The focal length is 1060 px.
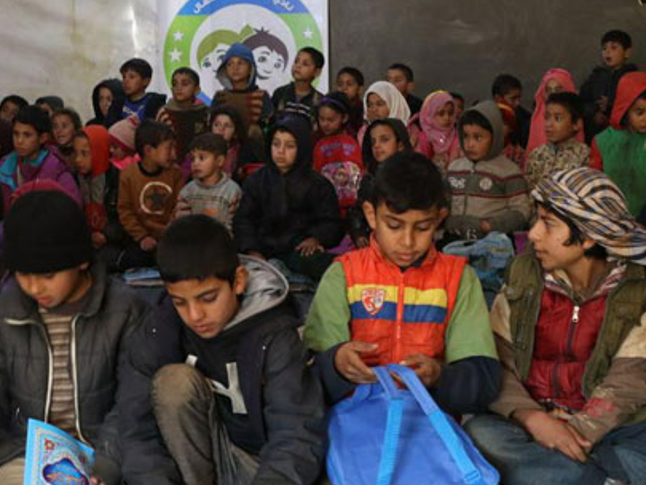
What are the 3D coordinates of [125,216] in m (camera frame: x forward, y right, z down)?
(6.27, -1.18, -0.16)

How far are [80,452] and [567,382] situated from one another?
1452 mm

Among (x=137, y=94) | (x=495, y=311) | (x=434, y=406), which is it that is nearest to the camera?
(x=434, y=406)

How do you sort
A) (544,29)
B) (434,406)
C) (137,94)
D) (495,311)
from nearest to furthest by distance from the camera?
1. (434,406)
2. (495,311)
3. (137,94)
4. (544,29)

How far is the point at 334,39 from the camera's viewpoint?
10.1 metres

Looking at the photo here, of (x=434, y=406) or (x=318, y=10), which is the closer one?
(x=434, y=406)

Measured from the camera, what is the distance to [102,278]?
3.14 metres

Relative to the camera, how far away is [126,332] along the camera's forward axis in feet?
10.2

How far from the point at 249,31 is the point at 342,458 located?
7861 millimetres

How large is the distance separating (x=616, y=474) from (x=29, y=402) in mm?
1711

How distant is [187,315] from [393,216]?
696mm

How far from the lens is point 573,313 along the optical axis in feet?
10.6

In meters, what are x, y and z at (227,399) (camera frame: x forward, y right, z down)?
(2.98, -0.27, 0.44)

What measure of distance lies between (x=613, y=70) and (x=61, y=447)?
6306mm

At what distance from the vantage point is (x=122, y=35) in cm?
1042

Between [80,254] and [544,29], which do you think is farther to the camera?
[544,29]

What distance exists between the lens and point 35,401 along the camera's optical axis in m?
3.09

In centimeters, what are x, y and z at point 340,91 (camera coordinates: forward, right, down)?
(828, 14, -118)

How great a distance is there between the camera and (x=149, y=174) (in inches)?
247

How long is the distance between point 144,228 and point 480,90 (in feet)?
15.3

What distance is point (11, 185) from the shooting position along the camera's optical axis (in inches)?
251

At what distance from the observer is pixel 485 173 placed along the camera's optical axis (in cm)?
555

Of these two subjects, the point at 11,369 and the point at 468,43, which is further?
the point at 468,43
